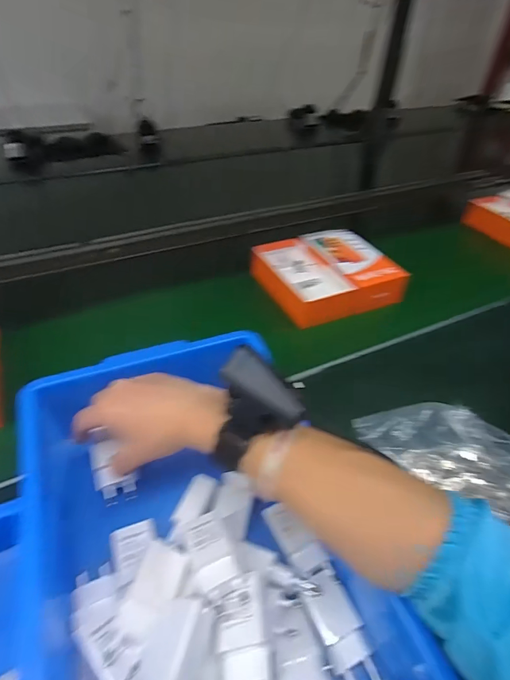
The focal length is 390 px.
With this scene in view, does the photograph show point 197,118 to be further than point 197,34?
Yes

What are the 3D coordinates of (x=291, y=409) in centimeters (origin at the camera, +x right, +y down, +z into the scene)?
(2.6, 4.9, 27.5)

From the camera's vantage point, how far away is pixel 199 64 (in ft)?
3.547

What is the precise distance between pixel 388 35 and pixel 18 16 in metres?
1.066

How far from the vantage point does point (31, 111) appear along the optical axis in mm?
1124

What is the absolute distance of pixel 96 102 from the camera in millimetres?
1084

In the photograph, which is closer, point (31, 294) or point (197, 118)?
point (31, 294)

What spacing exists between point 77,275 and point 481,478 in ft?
3.172

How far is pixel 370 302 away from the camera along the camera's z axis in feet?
2.103

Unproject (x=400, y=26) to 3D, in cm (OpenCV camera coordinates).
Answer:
(45.6, -98.6, 122.3)

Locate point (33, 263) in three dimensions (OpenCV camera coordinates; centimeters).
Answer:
(-41.9, -14.4, 73.6)

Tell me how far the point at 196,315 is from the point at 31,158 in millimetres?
894

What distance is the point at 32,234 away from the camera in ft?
4.676

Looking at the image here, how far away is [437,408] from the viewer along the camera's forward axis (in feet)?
1.473

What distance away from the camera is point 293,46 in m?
1.207

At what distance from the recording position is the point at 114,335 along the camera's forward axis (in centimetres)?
56.5

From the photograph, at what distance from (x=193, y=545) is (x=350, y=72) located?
1.599 m

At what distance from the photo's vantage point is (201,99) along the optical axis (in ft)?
3.821

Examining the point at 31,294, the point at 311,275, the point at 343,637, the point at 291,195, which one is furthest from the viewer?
the point at 291,195

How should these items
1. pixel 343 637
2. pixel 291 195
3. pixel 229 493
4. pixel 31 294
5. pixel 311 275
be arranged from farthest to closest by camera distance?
1. pixel 291 195
2. pixel 31 294
3. pixel 311 275
4. pixel 229 493
5. pixel 343 637

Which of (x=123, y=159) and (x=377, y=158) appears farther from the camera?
(x=377, y=158)

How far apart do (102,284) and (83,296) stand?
0.188ft

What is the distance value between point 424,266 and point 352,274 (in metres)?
0.399
